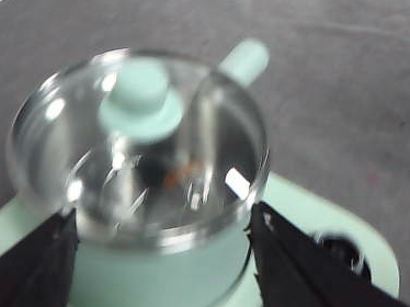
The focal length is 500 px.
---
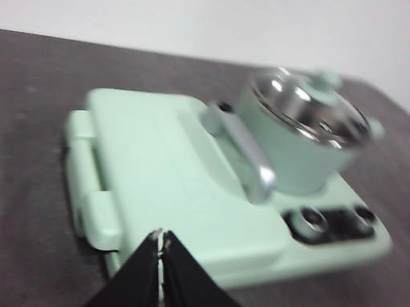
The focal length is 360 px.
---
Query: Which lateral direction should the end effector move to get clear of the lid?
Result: Left.
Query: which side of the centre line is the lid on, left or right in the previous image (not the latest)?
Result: Left.
